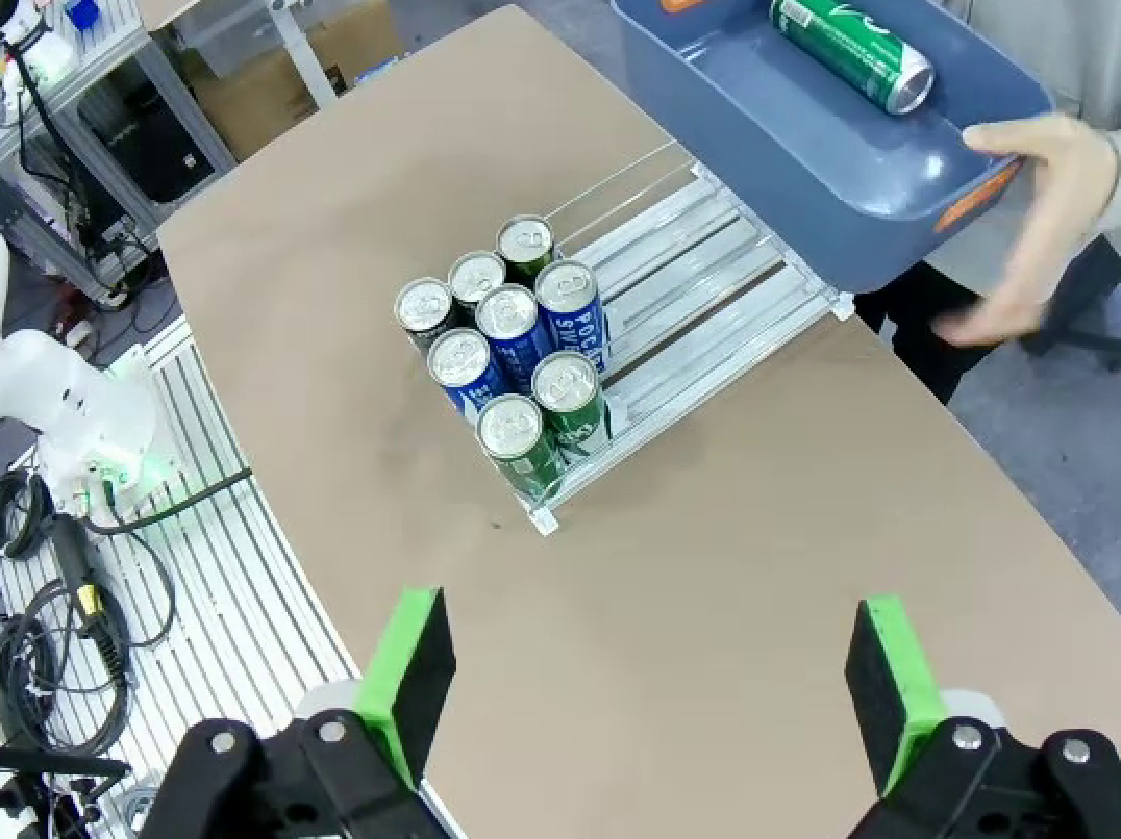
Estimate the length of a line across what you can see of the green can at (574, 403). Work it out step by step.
Physical size ≈ 4.7 cm
Edge pixels: (545, 416), (600, 392)
Size in the image = √((600 - 545)² + (416 - 392)²) = 60 px
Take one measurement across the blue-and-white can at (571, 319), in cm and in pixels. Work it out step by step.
Physical size ≈ 4.5 cm
Edge pixels: (551, 326), (602, 309)
Size in the image = √((602 - 551)² + (326 - 309)²) = 54 px
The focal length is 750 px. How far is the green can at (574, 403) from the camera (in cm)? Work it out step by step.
Distance from the camera = focal length × physical size / size in the image = 750 × 4.7 / 60 = 58.8 cm
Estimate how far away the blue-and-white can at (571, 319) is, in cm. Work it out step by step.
Distance from the camera = focal length × physical size / size in the image = 750 × 4.5 / 54 = 62.5 cm
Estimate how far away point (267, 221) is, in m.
0.84
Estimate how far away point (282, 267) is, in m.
0.81
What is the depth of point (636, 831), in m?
0.56
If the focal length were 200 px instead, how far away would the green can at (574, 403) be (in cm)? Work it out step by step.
Distance from the camera = focal length × physical size / size in the image = 200 × 4.7 / 60 = 15.7 cm
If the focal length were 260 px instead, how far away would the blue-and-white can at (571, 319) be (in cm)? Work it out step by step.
Distance from the camera = focal length × physical size / size in the image = 260 × 4.5 / 54 = 21.7 cm
